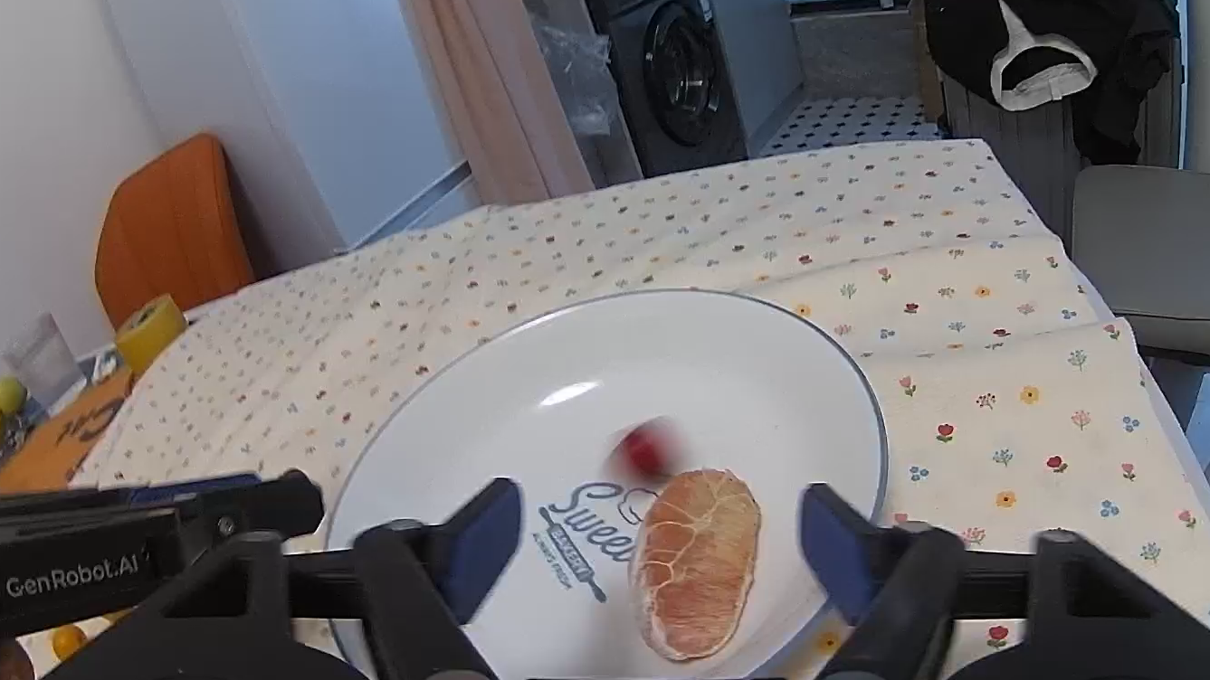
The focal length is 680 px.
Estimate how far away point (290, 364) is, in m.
0.441
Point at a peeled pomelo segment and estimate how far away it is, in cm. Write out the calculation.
Location: (696, 571)
Endpoints: (634, 556), (754, 574)
Span in pixels = sqrt((754 - 634)**2 + (574 - 556)**2) = 121 px
Actual span ~ 3.9 cm
Depth = focal length * actual span / span in pixels = 680 * 3.9 / 121 = 21.9 cm
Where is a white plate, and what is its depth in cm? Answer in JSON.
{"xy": [728, 358], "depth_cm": 27.6}
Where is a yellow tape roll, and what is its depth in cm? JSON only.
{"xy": [150, 324], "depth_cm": 51.5}
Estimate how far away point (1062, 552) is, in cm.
7.7
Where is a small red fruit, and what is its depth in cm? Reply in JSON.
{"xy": [643, 446], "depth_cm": 27.2}
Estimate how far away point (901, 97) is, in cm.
246.6
